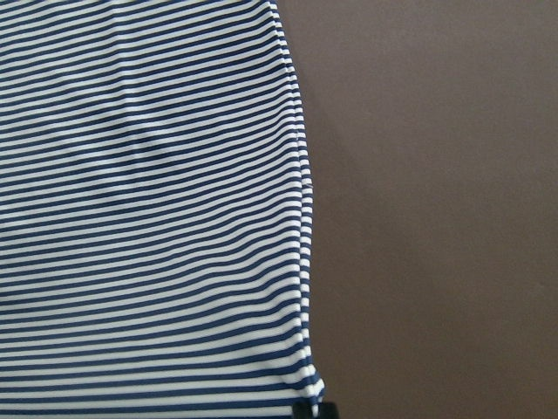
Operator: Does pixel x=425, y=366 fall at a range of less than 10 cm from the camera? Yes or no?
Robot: no
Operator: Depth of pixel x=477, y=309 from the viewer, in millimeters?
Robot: Its depth is about 228 mm.
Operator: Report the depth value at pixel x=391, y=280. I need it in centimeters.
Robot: I'd say 23.6 cm.
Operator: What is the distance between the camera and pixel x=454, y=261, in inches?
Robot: That's 9.1 in.
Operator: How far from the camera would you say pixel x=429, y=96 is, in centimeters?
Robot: Around 23.9 cm.
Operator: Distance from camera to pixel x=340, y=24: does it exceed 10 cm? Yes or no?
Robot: yes
